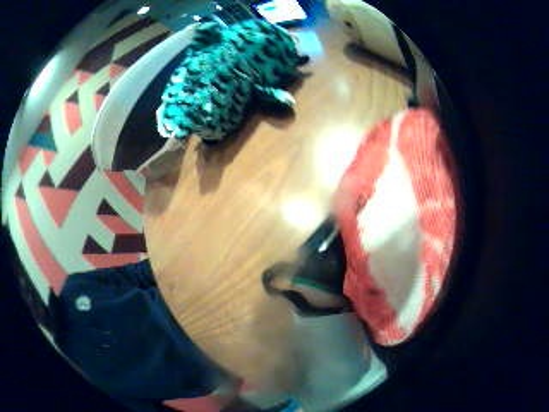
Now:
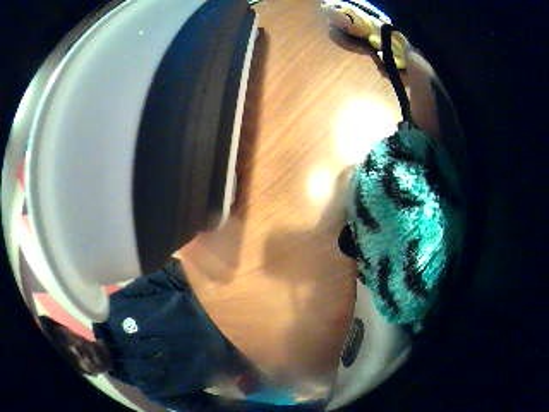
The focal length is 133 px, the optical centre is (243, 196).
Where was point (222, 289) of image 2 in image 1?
[166, 211]
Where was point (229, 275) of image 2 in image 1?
[173, 189]
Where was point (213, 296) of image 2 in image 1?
[159, 228]
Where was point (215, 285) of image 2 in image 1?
[162, 213]
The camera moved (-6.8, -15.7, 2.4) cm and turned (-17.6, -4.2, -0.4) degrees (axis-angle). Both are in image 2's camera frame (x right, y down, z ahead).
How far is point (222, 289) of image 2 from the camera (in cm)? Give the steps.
Same point in image 1: (166, 211)
Lens distortion: too large to triangulate
Depth by eye ≈ 15.2 cm
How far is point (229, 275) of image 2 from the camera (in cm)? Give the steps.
Same point in image 1: (173, 189)
Lens distortion: too large to triangulate
Depth by eye ≈ 14.3 cm
